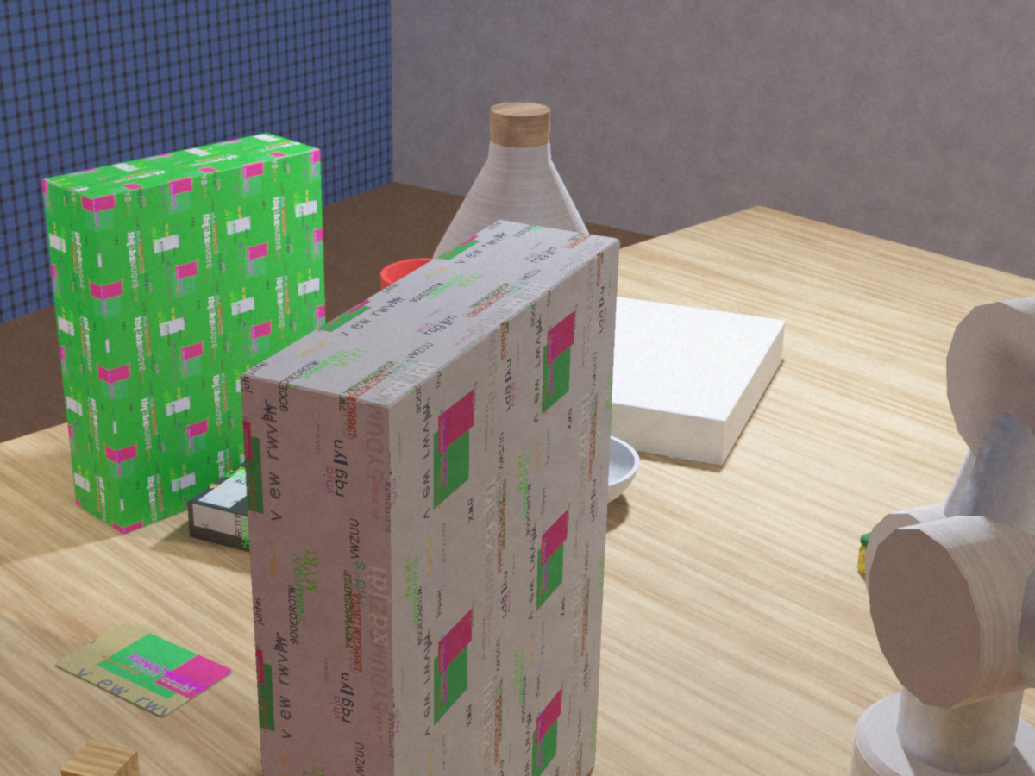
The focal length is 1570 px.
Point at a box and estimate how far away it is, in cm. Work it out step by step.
Pixel: (177, 310)
Endpoints: (179, 151), (213, 482)
Size in pixels = sqrt((213 - 179)**2 + (482 - 151)**2) = 333 px
Actual size ~ 22.1 cm
Depth = focal length * actual size / size in pixels = 1570 * 22.1 / 333 = 104.2 cm
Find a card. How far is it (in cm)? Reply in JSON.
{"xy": [144, 669], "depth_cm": 87.4}
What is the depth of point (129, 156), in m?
4.069
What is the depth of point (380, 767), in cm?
58.3
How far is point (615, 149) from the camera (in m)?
4.557
